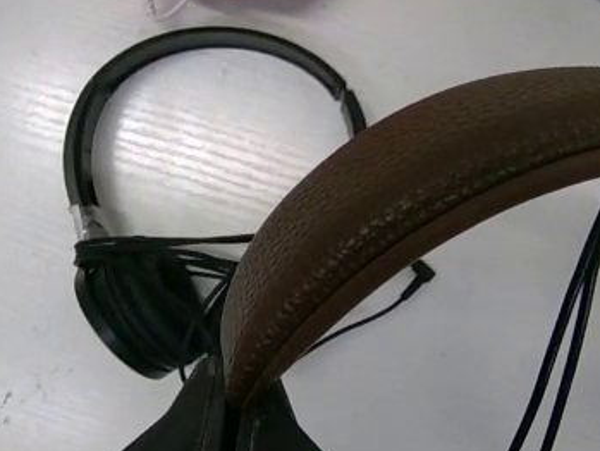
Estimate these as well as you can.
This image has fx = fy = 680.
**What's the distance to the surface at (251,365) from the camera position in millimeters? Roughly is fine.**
107

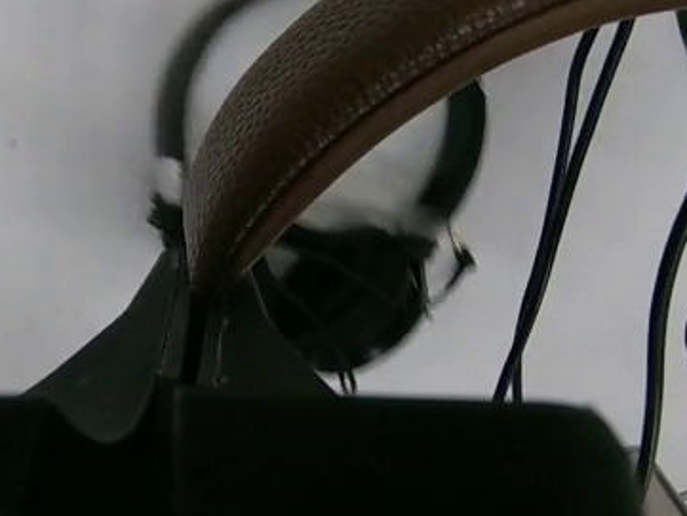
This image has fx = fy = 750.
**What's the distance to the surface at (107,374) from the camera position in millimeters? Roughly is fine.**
86

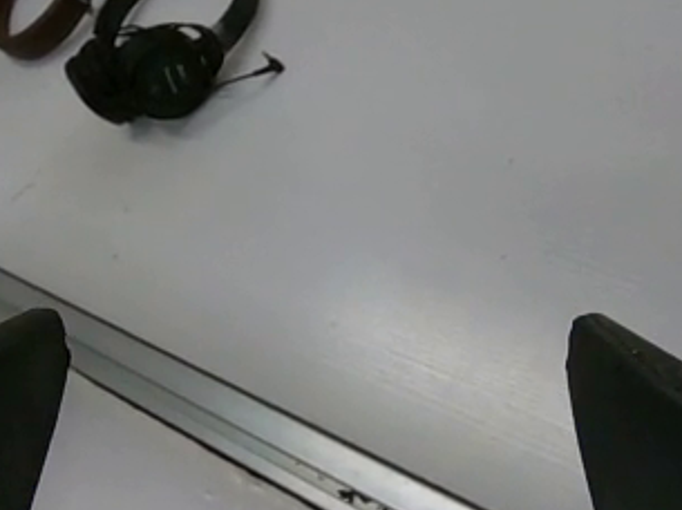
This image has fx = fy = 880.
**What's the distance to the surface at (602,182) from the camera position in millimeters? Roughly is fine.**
509

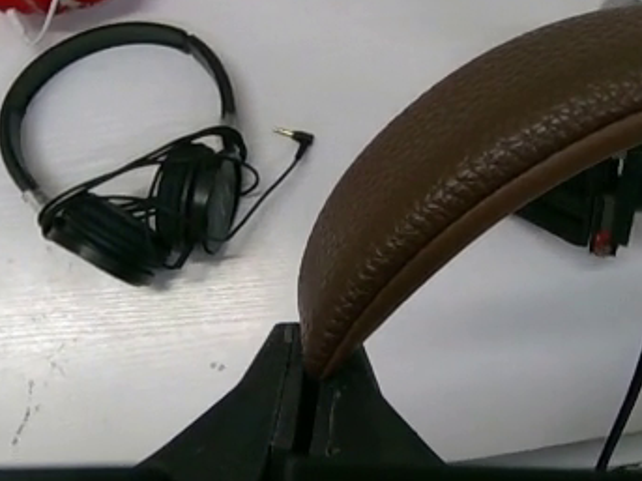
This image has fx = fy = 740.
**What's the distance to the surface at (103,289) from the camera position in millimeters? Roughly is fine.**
478

